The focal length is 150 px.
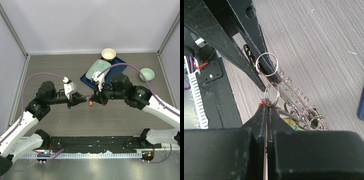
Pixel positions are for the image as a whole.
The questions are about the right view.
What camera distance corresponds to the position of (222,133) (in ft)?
0.111

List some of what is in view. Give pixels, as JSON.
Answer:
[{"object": "green key", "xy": [295, 128]}]

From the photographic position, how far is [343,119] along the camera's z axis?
387 mm

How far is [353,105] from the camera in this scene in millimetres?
391

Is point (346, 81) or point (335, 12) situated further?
point (335, 12)

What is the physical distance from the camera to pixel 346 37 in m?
0.432

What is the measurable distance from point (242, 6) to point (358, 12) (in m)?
0.466

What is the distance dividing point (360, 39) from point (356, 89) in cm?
14.9

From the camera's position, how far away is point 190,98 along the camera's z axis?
0.458 m

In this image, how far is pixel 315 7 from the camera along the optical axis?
46.6cm

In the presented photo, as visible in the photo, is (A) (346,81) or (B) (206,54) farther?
(B) (206,54)

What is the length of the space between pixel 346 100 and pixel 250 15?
36.1 cm

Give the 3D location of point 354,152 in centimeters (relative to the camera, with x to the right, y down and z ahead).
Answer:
(1.7, 1.3, 3.2)

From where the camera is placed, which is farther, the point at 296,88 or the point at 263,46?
the point at 296,88

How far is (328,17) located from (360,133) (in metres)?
0.349

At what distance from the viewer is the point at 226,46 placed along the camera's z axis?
0.123m

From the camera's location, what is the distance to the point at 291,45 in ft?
1.475

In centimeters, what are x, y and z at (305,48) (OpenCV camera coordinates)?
(9.4, -12.4, 44.2)
